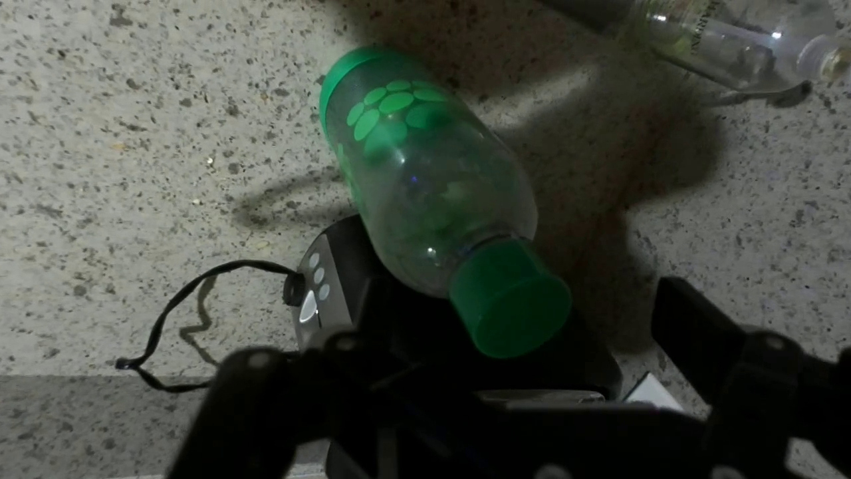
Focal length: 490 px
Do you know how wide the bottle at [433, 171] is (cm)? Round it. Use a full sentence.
The true width of the bottle at [433, 171] is 8 cm.
